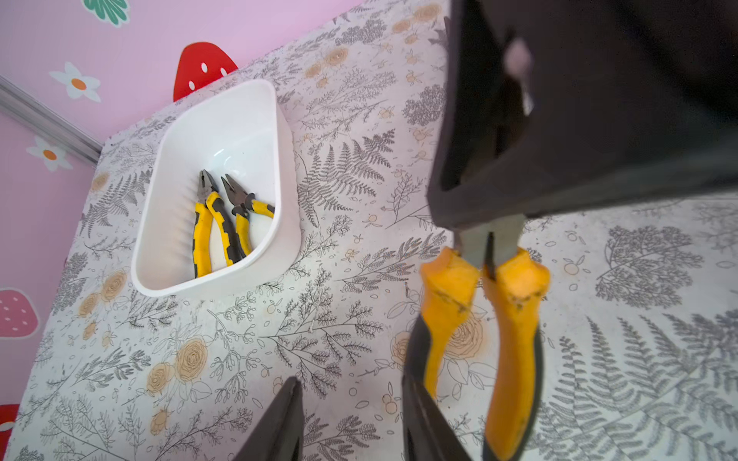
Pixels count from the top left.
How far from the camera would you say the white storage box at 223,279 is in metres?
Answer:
0.219 m.
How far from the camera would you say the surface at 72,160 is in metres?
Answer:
0.508 m.
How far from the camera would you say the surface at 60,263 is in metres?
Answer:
0.435 m.
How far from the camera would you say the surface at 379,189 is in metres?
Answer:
0.271 m.
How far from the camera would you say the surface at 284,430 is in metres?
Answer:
0.069 m.
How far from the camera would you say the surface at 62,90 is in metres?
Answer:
0.458 m.
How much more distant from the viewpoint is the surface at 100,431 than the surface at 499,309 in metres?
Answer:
0.173 m.
